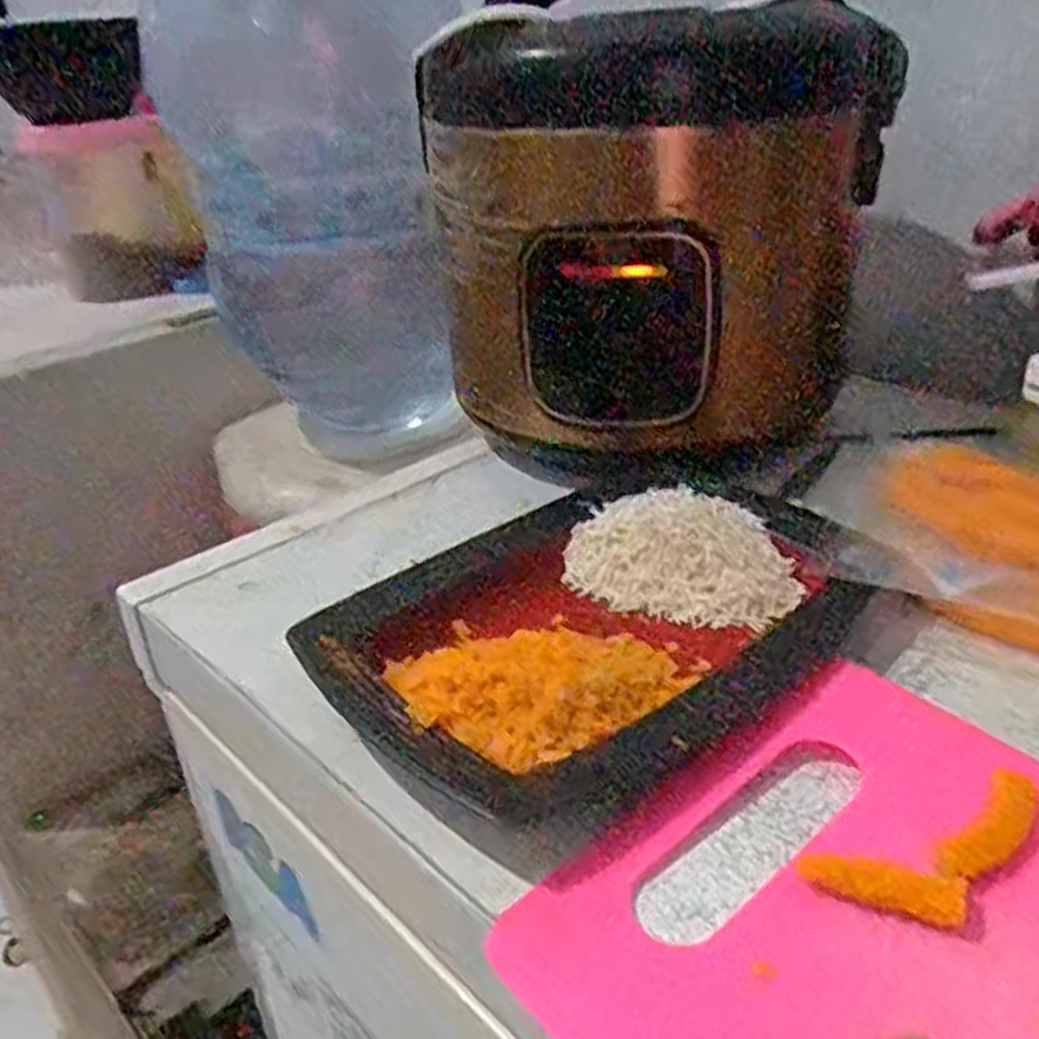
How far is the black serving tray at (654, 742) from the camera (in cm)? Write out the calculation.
Edge pixels: (288, 642), (867, 589)
Physical size ≈ 26.2 cm
Apparent size = √((867 - 288)² + (642 - 589)²) = 581 px
Focal length ≈ 910 px
Depth = focal length × physical size / apparent size = 910 × 26.2 / 581 = 41.0 cm
